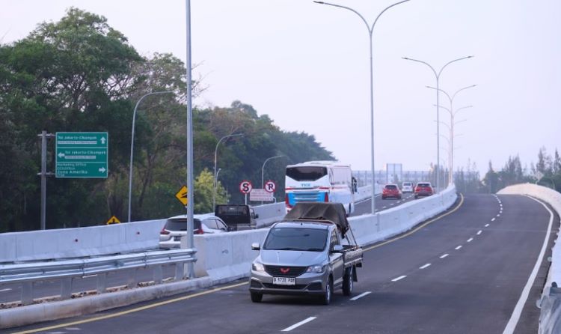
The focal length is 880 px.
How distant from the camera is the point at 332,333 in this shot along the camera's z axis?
14.2 metres

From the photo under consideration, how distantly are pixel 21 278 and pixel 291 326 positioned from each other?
4.57 meters

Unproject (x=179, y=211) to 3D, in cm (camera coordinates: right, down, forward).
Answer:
(-858, 377, 7456)

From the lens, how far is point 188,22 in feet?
76.0

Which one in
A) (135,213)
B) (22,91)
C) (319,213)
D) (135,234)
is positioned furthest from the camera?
(135,213)

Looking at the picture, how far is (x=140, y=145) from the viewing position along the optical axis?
59062mm

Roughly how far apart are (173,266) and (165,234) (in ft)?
14.8

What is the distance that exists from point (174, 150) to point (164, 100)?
5.38 meters

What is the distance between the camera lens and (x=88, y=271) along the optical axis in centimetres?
1664

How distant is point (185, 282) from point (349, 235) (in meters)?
11.0

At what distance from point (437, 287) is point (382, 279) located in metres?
2.30

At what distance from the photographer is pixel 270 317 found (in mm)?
16328

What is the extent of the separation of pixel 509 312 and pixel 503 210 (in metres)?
47.1

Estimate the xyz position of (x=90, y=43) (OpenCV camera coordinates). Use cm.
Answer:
(-1221, -794, 5653)

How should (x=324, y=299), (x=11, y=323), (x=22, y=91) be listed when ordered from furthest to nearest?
(x=22, y=91)
(x=324, y=299)
(x=11, y=323)

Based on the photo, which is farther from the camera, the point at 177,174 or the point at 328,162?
the point at 177,174

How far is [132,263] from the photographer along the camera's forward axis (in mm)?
18656

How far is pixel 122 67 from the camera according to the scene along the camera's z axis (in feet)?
191

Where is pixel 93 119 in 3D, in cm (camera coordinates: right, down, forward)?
(-1186, -301, 5578)

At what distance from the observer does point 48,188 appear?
5253 cm

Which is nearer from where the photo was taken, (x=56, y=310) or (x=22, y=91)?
(x=56, y=310)

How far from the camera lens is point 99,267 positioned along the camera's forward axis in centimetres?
1720

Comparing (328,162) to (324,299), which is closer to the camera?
(324,299)
